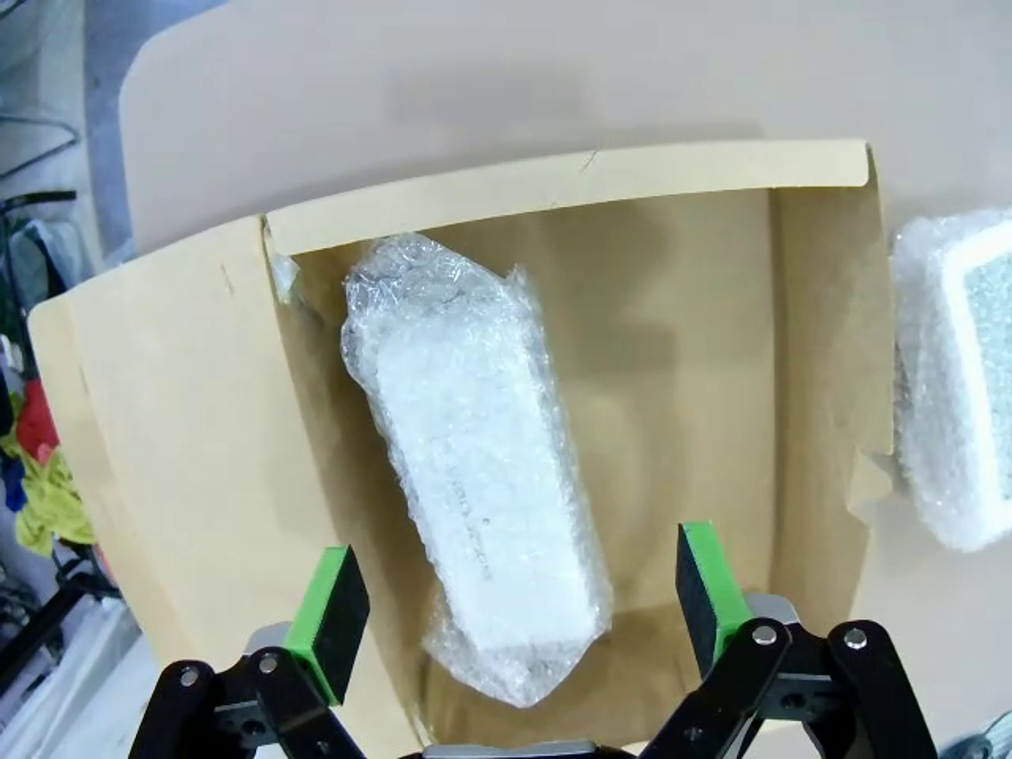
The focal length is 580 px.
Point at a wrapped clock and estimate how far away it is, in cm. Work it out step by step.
Position in the image: (472, 473)
Opposite edges: (400, 486), (571, 443)
Apparent size = √((571 − 400)² + (486 − 443)²) = 176 px
Real size ≈ 5.8 cm
Distance = focal length × real size / apparent size = 580 × 5.8 / 176 = 19.1 cm
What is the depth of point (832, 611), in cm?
20.0
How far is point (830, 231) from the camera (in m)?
0.180
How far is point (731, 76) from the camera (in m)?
0.208
